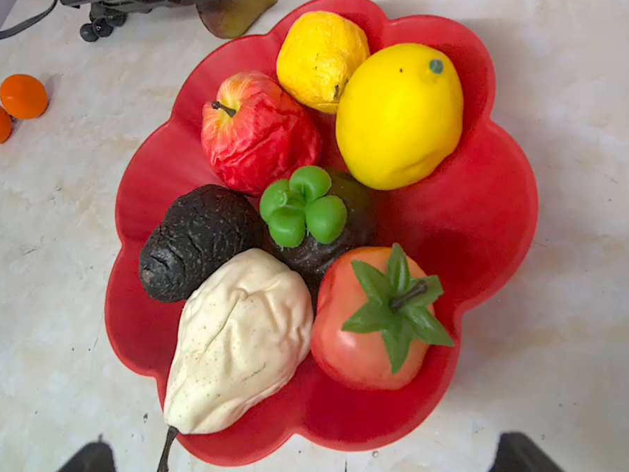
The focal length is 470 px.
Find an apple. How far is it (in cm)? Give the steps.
Position in the image: (257, 130)
Edge pixels: (205, 156), (301, 103)
Apparent span = sqrt((301 - 205)^2 + (156 - 103)^2) = 110 px
Actual span: about 6.5 cm
Distance from the camera = focal length * actual span / apparent span = 470 * 6.5 / 110 = 27.8 cm
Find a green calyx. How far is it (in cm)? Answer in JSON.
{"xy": [369, 324], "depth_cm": 19.1}
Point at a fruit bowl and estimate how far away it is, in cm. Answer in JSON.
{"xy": [487, 228], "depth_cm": 22.5}
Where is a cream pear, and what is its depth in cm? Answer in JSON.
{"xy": [240, 341], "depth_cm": 22.3}
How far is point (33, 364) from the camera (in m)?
0.373
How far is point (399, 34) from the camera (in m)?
0.272
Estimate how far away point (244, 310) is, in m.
0.226
